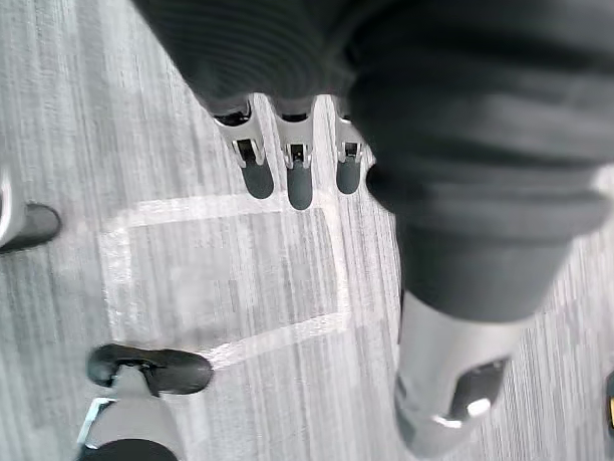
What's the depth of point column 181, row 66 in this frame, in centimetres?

I'd estimate 8.5 cm.

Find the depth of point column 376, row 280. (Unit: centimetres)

71.0 cm.

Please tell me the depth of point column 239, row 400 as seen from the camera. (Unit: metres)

0.559 m or so.

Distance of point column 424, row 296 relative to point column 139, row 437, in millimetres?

401 mm or so.

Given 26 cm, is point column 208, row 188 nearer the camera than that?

no

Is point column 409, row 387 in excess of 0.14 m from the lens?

no

